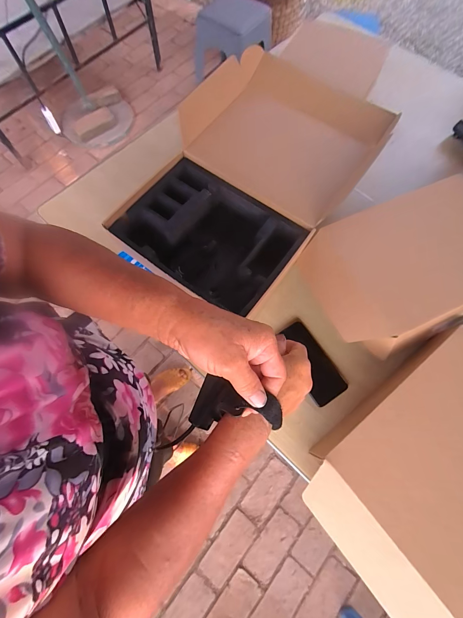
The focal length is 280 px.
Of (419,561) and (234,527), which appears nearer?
(419,561)

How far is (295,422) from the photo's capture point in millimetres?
538

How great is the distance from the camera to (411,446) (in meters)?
0.46

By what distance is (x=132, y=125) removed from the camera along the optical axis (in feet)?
6.01

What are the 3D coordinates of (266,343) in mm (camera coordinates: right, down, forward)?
(30, 30, 243)

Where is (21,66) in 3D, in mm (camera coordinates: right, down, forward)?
(-1034, -1194, 1374)

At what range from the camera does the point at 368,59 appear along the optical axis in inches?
30.44

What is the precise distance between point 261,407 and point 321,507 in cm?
31.5

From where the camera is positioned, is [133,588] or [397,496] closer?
[133,588]

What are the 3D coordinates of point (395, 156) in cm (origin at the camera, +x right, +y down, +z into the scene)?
(47.2, -43.9, 80.5)

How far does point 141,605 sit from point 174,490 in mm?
78

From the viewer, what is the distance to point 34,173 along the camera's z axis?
68.14 inches

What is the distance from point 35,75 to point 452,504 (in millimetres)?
2592

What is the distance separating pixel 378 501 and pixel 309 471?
0.12 metres

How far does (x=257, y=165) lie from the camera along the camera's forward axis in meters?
0.66

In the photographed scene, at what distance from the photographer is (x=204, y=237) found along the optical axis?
630 millimetres

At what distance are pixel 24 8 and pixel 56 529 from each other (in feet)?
6.52

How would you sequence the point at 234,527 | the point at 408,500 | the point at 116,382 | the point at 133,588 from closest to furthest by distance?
the point at 133,588
the point at 116,382
the point at 408,500
the point at 234,527

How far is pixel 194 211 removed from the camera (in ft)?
2.04

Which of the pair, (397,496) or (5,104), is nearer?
(397,496)

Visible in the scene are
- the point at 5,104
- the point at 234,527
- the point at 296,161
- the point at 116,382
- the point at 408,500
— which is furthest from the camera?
the point at 5,104

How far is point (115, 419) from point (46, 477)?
0.400 ft

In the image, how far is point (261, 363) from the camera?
0.26 meters
